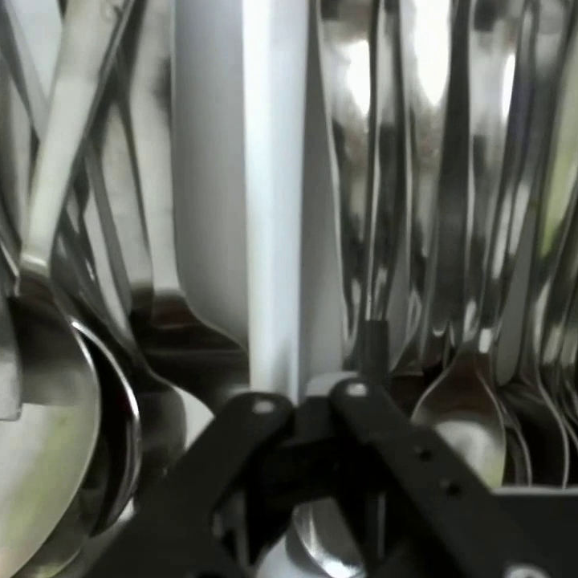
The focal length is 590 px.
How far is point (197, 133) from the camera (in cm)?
17.4
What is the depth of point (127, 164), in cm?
16.5
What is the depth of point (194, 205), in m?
0.180
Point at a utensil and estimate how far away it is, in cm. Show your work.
Position in the image: (193, 354)
Edges: (130, 70), (203, 402)
Apparent size = √((203 − 130)² + (402 − 70)²) = 340 px
Actual size ≈ 10.2 cm
Depth = focal length × actual size ÷ apparent size = 590 × 10.2 ÷ 340 = 17.7 cm
